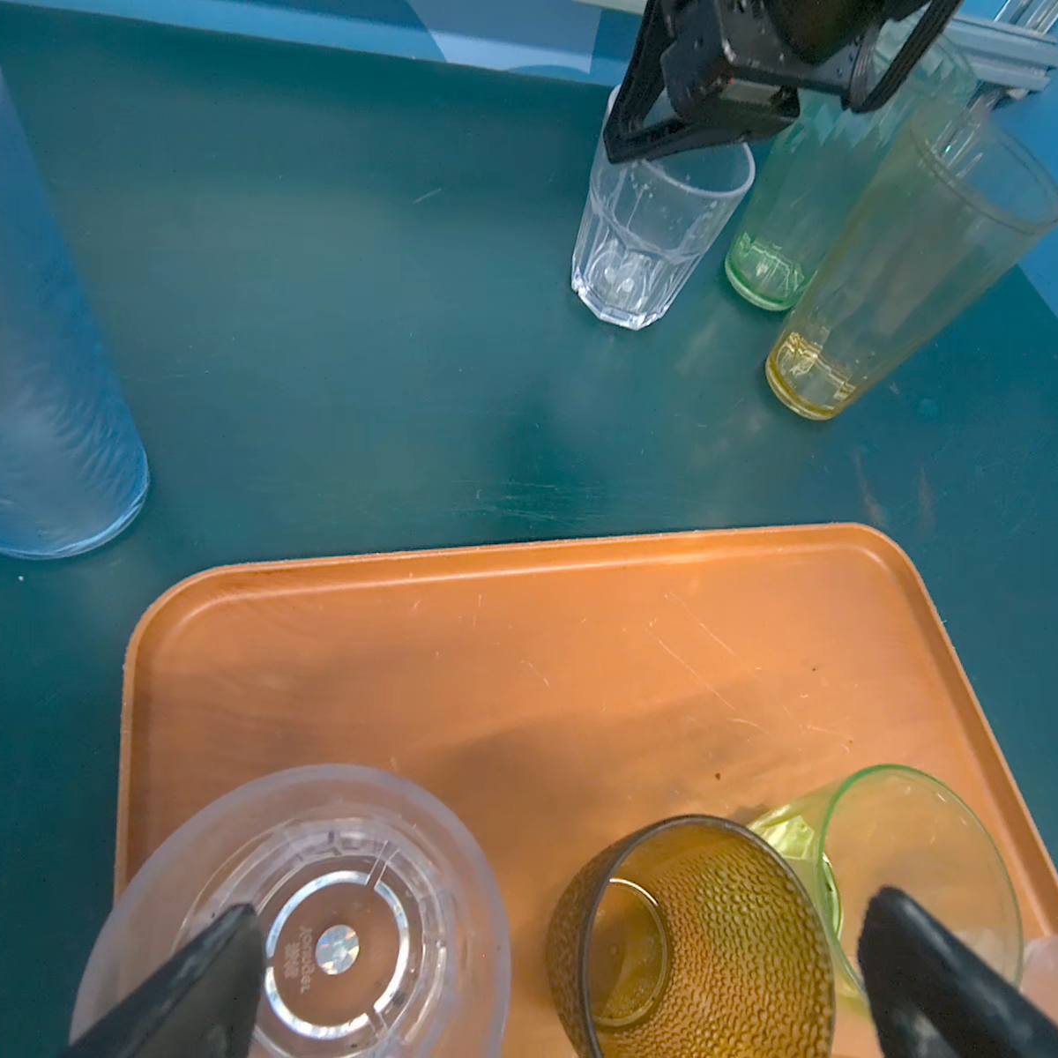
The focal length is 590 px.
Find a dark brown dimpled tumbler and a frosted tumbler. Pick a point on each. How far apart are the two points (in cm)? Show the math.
Dark brown dimpled tumbler: pixel (686, 935), depth ~ 21.4 cm
Frosted tumbler: pixel (656, 211), depth ~ 30.7 cm
Offset across the image ~ 29.8 cm
Depth offset = 30.7 - 21.4 = 9.3 cm
Straight-line distance = sqrt(offset across the image**2 + depth offset**2) = sqrt(29.8**2 + 9.3**2) = 31.2 cm
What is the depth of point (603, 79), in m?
0.480
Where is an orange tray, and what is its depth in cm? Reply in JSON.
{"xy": [592, 689], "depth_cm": 25.9}
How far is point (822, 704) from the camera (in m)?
0.292
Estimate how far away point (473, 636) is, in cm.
25.4
